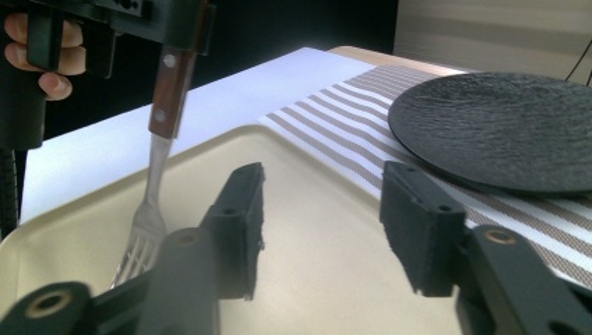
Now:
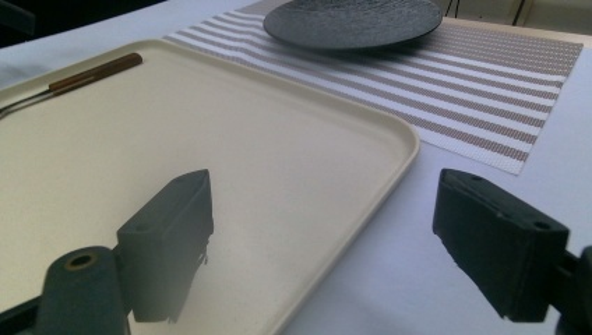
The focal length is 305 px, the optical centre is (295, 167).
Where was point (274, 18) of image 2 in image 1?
[400, 112]
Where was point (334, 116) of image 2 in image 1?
hidden
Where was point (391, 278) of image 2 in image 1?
out of view
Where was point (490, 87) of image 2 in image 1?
out of view
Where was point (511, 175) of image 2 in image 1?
out of view
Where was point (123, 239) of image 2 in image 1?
on the gripper
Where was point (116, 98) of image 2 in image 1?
hidden
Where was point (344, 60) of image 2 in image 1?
[500, 190]
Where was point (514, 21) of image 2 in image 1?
out of view
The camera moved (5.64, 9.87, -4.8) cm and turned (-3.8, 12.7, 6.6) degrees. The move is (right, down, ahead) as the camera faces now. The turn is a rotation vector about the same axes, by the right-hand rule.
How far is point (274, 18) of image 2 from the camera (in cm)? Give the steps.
In image 1: (400, 112)
Lens distortion: small
Corrected for the turn = (400, 112) rotated by (3.8, -12.7, -6.6) degrees = (322, 86)
Parallax in y = 86 - 18 = 68 px
Pixels from centre = 86 - 167 = -81 px
Depth = (focal length * move down - pixels from centre * move ahead) / parallax = (305 * 9.87 - (-81) * (-4.8)) / 68 = (3010.35 - 388.8) / 68 = 2621.55 / 68 = 38.6 cm
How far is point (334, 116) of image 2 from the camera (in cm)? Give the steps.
In image 1: hidden, so can't triangulate
Depth ≈ 23.7 cm
